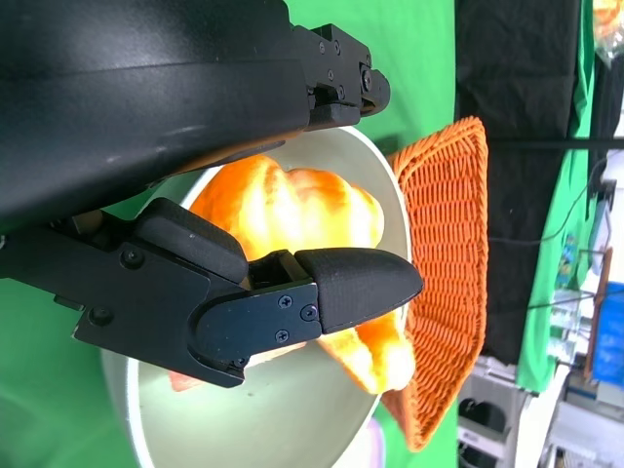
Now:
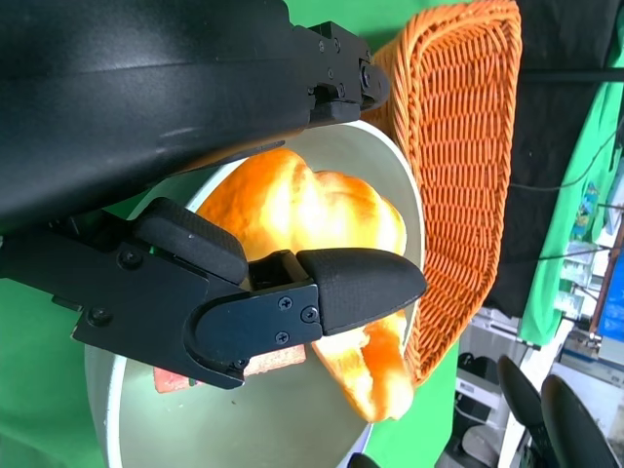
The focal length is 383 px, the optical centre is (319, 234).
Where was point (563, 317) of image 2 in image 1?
[557, 362]
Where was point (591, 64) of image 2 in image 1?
[555, 134]
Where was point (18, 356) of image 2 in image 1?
[88, 453]
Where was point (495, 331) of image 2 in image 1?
[493, 378]
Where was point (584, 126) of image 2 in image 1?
[556, 186]
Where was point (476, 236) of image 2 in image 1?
[463, 304]
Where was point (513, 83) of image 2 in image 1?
[483, 177]
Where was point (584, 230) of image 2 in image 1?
[568, 278]
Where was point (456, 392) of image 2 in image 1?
[460, 442]
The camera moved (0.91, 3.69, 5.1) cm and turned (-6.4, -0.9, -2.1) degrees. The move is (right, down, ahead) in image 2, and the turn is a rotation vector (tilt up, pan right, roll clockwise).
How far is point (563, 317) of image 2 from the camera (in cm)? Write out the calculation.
In image 1: (557, 362)
Lens distortion: small
Corrected for the turn = (557, 362) rotated by (6.4, 0.9, 2.1) degrees = (554, 325)
Shift in x = 554 - 563 = -9 px, too small to triangulate
Estimated depth: about 104.0 cm
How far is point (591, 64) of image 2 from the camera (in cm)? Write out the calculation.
In image 1: (555, 134)
Lens distortion: small
Corrected for the turn = (555, 134) rotated by (6.4, 0.9, 2.1) degrees = (576, 95)
Shift in y = 95 - 64 = 31 px
Pixels from centre = 95 - 234 = -139 px
Depth = (focal length * move down - pixels from centre * move ahead) / shift = (383 * 3.69 - (-139) * 5.1) / 31 = (1413.27 - (-708.9)) / 31 = 2122.17 / 31 = 68.5 cm
